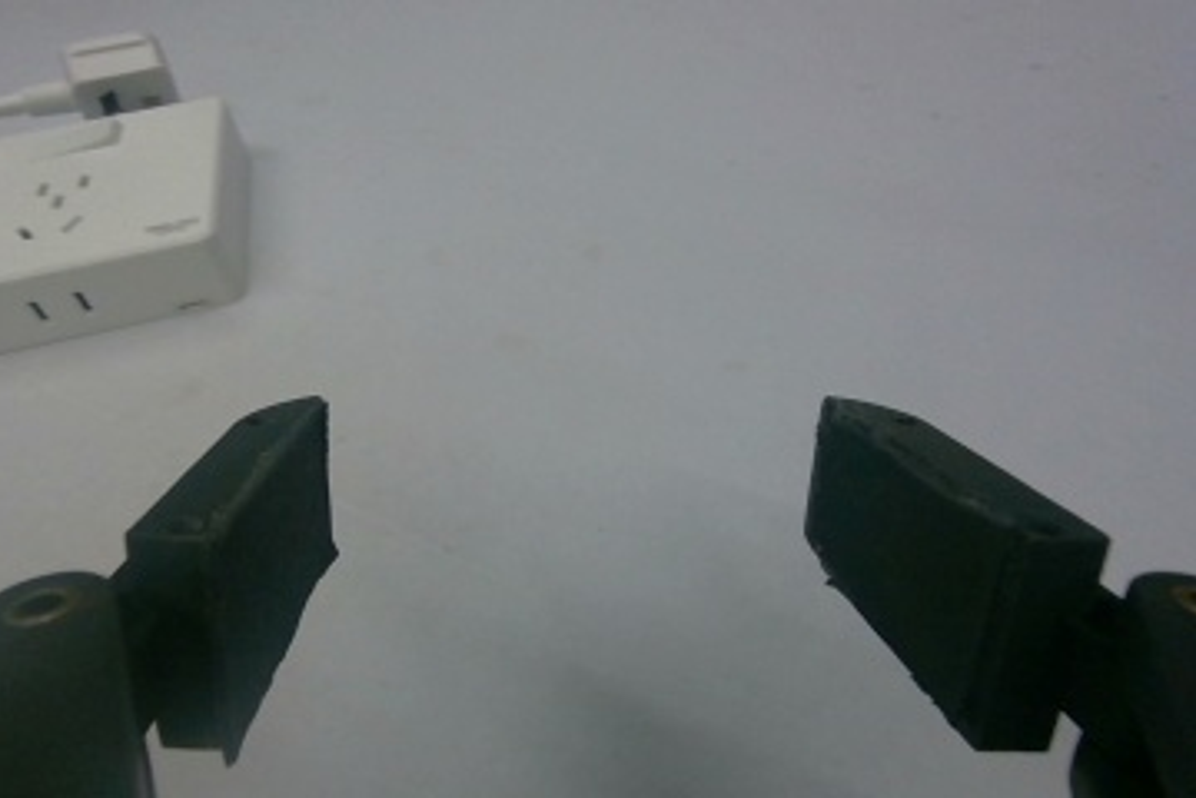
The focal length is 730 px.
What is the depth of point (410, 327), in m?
0.203
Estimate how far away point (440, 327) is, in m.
0.202
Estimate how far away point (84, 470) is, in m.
0.181
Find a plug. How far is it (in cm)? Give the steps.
Pixel: (114, 64)
Opposite edges: (73, 86), (163, 63)
Span in the image = √((163 - 73)² + (86 - 63)²) = 93 px
Physical span ≈ 3.3 cm
Depth = focal length × physical span / span in the image = 730 × 3.3 / 93 = 25.9 cm
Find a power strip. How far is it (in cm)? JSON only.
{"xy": [4, 244], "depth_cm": 20.7}
